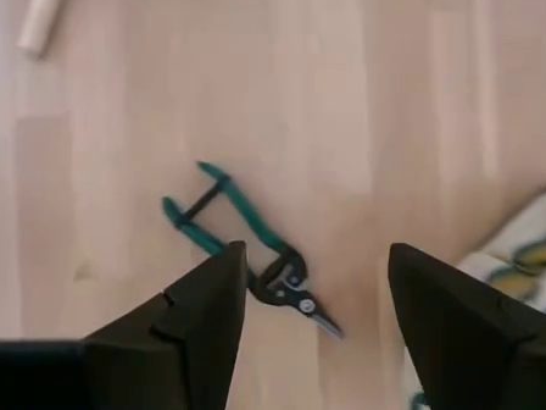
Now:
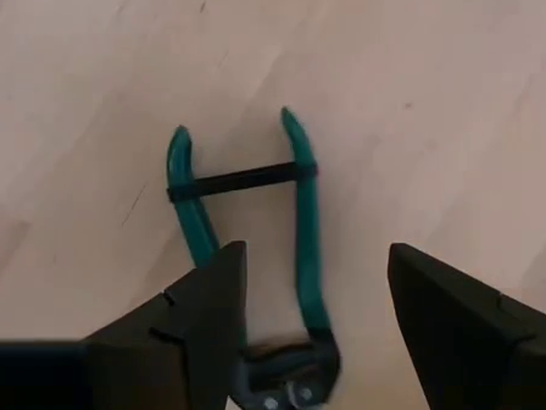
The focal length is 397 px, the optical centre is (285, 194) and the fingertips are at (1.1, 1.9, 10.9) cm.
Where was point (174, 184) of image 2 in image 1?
[175, 222]
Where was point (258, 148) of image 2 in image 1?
[199, 184]
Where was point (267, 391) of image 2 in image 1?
[271, 282]
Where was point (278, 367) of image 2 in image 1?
[273, 273]
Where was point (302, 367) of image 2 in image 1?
[284, 268]
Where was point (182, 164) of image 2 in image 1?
[172, 212]
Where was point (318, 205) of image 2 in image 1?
[243, 193]
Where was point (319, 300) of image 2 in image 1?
[277, 239]
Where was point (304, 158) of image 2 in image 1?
[219, 176]
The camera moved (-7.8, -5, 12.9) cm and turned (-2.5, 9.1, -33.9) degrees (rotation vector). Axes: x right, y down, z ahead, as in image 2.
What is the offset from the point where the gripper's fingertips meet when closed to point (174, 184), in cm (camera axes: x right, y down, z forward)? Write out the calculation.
Match in image 1: (175, 222)
Lens distortion: small
Corrected for the turn = (175, 222) rotated by (2.5, -9.1, 33.9) degrees = (115, 118)
Disparity in y = 118 − 184 = -66 px
Pixels from centre = 118 − 194 = -76 px
Depth = (focal length × move down − pixels from centre × move ahead) / disparity = (397 × (-5) − (-76) × 12.9) / (-66) = (-1985 − (-980.4)) / (-66) = -1004.6 / (-66) = 15.2 cm
Right of the camera = (x − centre x) × depth / focal length = (174 − 285) × 15.2 / 397 = -4.2 cm
Down from the camera = (y − centre y) × depth / focal length = (184 − 194) × 15.2 / 397 = -0.4 cm
Offset = (right, down, depth) − fingertips = (-4.2, -0.4, 15.2) − (1.1, 1.9, 10.9) = (-5.3, -2.3, 4.3) cm
Would closing now pinch that exact spot? no
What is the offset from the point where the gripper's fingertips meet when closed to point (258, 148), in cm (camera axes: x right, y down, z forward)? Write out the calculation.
Match in image 1: (199, 184)
Lens distortion: small
Corrected for the turn = (199, 184) rotated by (2.5, -9.1, 33.9) degrees = (160, 99)
Disparity in x = 160 − 258 = -98 px
Pixels from centre = 160 − 285 = -125 px
Depth = (focal length × move right − pixels from centre × move ahead) / disparity = (397 × (-7.8) − (-125) × 12.9) / (-98) = (-3096.6 − (-1612.5)) / (-98) = -1484.1 / (-98) = 15.1 cm
Right of the camera = (x − centre x) × depth / focal length = (258 − 285) × 15.1 / 397 = -1.0 cm
Down from the camera = (y − centre y) × depth / focal length = (148 − 194) × 15.1 / 397 = -1.7 cm
Offset = (right, down, depth) − fingertips = (-1.0, -1.7, 15.1) − (1.1, 1.9, 10.9) = (-2.1, -3.6, 4.2) cm
Would closing now pinch that exact spot? no
